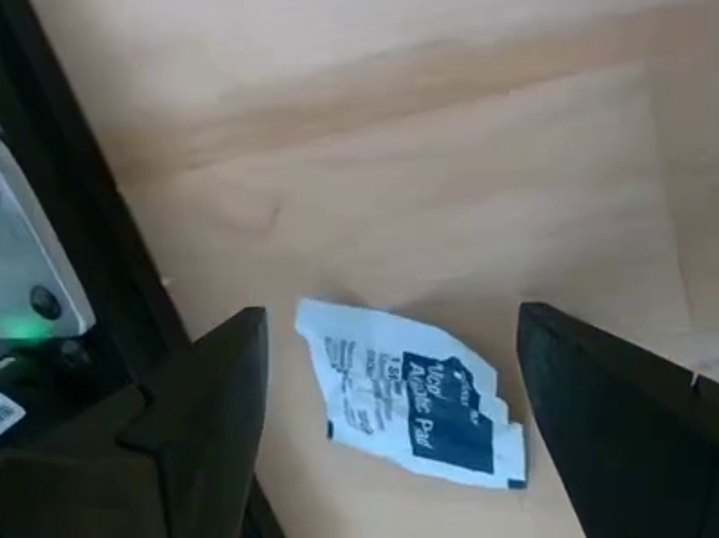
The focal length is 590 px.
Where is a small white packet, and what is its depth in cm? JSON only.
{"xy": [416, 408], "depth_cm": 13.1}
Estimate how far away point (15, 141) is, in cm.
13.0
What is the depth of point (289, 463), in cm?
16.7
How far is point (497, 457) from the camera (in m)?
0.127
